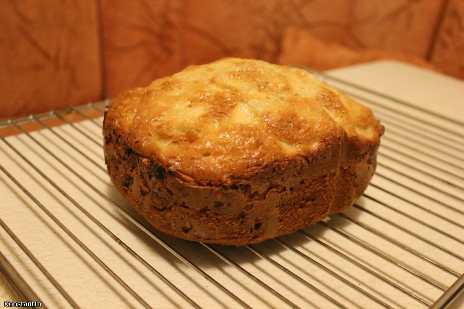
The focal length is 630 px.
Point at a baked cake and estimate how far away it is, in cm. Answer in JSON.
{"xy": [240, 151], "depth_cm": 40.6}
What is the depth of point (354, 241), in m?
0.454
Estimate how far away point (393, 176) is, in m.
0.553
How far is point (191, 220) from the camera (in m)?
0.412
